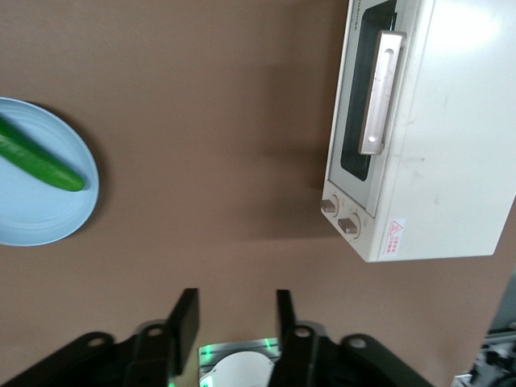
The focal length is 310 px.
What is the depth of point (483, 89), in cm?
34.8
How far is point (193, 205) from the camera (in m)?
0.55
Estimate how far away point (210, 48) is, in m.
0.47
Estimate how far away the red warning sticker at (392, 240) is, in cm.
41.9
